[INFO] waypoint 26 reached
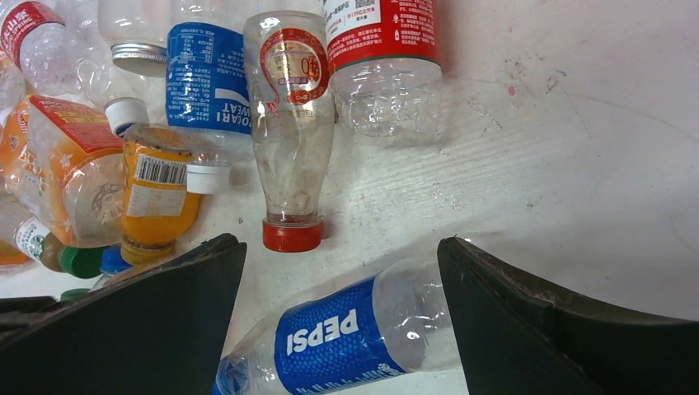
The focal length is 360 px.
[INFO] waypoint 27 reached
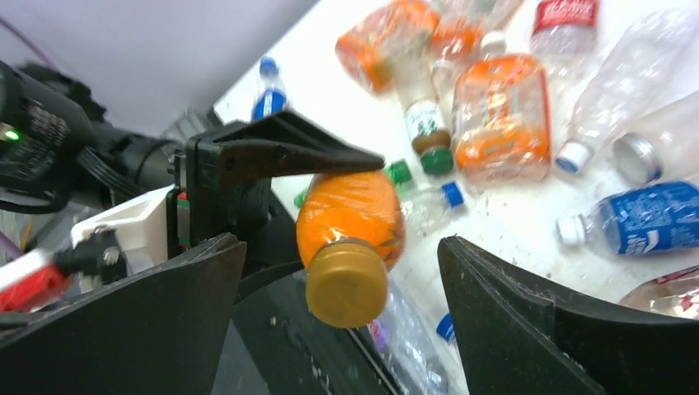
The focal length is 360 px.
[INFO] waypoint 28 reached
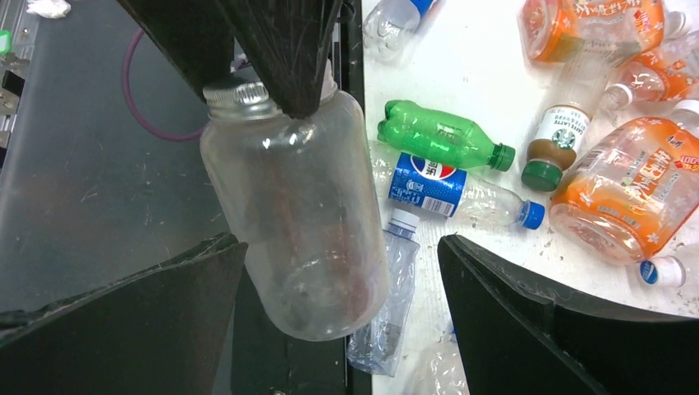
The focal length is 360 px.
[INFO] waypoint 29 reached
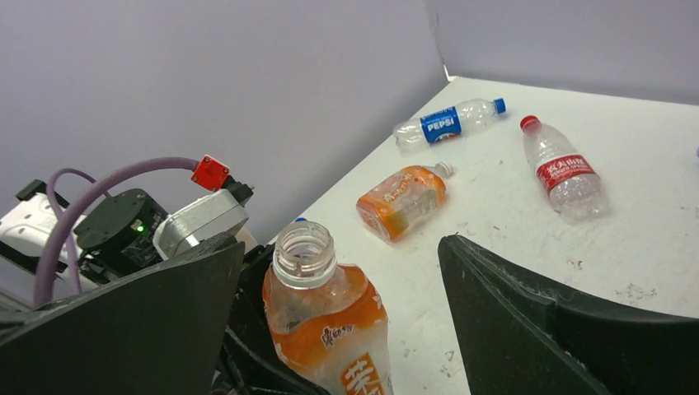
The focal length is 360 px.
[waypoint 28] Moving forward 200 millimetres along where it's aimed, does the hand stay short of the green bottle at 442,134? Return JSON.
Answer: {"answer": true}
